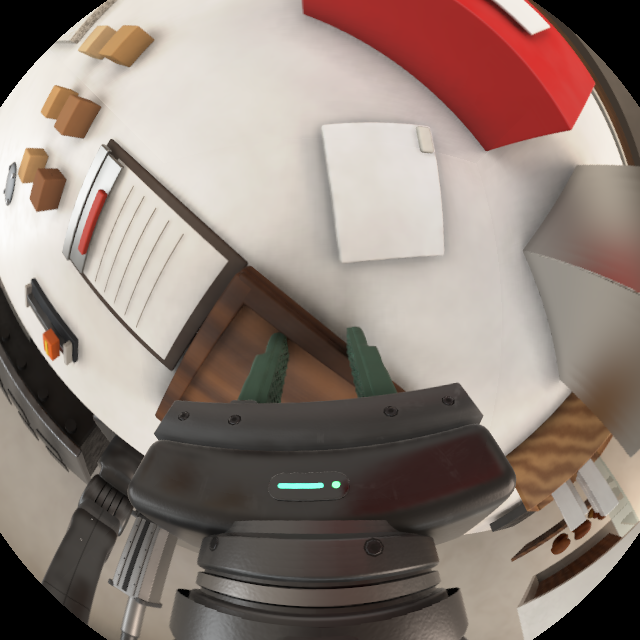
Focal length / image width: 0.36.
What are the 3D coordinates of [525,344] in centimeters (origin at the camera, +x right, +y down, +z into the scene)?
(23.3, 2.8, 18.9)

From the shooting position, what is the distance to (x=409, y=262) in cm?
15.9

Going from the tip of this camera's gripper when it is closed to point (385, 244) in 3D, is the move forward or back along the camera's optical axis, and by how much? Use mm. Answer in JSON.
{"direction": "back", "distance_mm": 23}

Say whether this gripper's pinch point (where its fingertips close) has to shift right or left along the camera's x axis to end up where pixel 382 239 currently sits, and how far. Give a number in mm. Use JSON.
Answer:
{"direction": "right", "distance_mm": 42}

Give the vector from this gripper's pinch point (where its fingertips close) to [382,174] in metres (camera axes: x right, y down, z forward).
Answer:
(0.041, -0.107, -0.042)

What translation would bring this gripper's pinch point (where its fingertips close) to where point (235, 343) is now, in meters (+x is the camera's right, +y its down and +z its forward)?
(-0.061, 0.002, 0.001)

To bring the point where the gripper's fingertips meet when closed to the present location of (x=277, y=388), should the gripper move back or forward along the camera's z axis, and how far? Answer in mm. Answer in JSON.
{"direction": "back", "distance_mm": 48}

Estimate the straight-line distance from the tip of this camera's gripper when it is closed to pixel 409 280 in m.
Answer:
0.083

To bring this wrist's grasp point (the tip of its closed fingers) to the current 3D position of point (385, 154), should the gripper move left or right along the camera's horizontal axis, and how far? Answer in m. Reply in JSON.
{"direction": "right", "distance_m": 0.043}

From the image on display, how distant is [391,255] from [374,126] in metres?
0.088

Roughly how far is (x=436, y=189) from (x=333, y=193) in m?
0.070

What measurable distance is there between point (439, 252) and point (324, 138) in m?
0.107

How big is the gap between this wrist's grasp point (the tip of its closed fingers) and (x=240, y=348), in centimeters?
5.8

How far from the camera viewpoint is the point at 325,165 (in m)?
0.132

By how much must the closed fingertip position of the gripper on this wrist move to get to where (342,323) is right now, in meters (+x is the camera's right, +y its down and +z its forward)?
(0.019, -0.013, 0.015)

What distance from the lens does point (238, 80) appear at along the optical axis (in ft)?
0.325

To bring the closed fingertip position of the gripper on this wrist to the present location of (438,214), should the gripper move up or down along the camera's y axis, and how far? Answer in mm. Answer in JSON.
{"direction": "up", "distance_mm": 86}

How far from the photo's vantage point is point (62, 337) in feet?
0.580

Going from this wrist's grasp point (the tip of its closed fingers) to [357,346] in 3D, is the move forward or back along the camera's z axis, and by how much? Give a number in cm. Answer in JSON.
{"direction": "back", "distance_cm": 3.0}

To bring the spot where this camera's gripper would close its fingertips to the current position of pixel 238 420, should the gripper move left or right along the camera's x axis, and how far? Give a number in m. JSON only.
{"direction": "left", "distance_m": 0.024}
